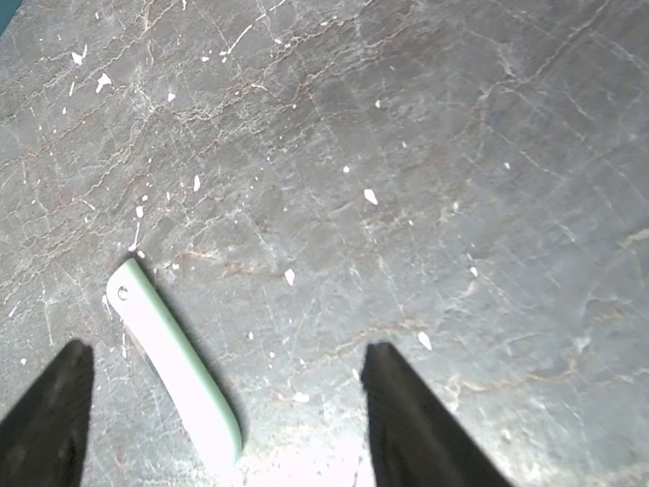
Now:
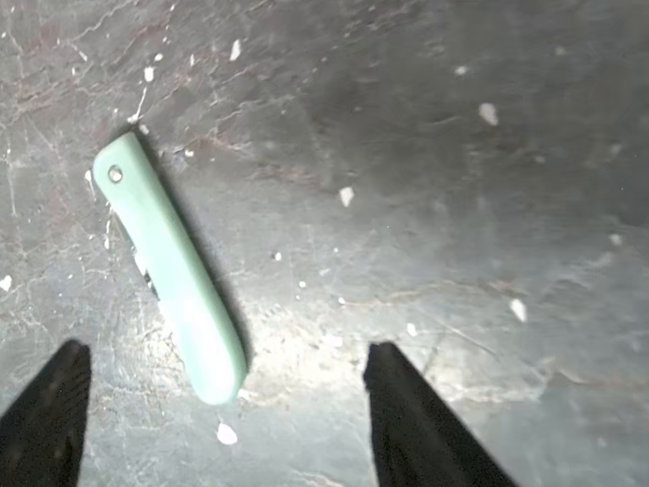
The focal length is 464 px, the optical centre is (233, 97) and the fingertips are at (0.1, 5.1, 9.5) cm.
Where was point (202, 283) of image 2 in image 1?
[199, 369]
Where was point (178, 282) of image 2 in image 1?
[181, 372]
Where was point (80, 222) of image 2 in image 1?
[102, 339]
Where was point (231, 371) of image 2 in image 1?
[231, 441]
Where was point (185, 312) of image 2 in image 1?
[189, 396]
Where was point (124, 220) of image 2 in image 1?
[135, 329]
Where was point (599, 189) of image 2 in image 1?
[453, 236]
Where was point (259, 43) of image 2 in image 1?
[211, 175]
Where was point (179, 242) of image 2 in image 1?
[178, 339]
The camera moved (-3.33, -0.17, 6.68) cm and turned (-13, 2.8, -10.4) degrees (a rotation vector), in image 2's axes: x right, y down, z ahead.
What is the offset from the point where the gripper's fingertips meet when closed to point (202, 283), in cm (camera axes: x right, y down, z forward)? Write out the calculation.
Same point in image 1: (199, 369)
Lens distortion: small
Corrected for the turn = (199, 369) rotated by (13, -2.8, 10.4) degrees = (145, 233)
Shift in x = 145 − 202 = -57 px
Pixels from centre = 145 − 233 = -88 px
Depth = (focal length × move right − pixels from centre × move ahead) ÷ shift = (464 × (-3.33) − (-88) × 6.68) ÷ (-57) = (-1545.12 − (-587.84)) ÷ (-57) = -957.28 ÷ (-57) = 16.8 cm
Right of the camera ≈ -1.1 cm
Down from the camera ≈ 6.3 cm
Offset = (right, down, depth) − fingertips = (-1.1, 6.3, 16.8) − (0.1, 5.1, 9.5) = (-1.2, 1.2, 7.3) cm
Is that point where the fingertips would close? no
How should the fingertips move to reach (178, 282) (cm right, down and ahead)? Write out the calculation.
Same point in image 1: (181, 372)
Lens distortion: small
Corrected for the turn = (181, 372) rotated by (13, -2.8, 10.4) degrees = (128, 233)
Shift in x = 128 − 178 = -50 px
Pixels from centre = 128 − 233 = -105 px
Depth = (focal length × move right − pixels from centre × move ahead) ÷ shift = (464 × (-3.33) − (-105) × 6.68) ÷ (-50) = (-1545.12 − (-701.4)) ÷ (-50) = -843.72 ÷ (-50) = 16.9 cm
Right of the camera ≈ -2.0 cm
Down from the camera ≈ 6.3 cm
Offset = (right, down, depth) − fingertips = (-2.0, 6.3, 16.9) − (0.1, 5.1, 9.5) = (-2.1, 1.2, 7.4) cm
Is that point where the fingertips would close? no
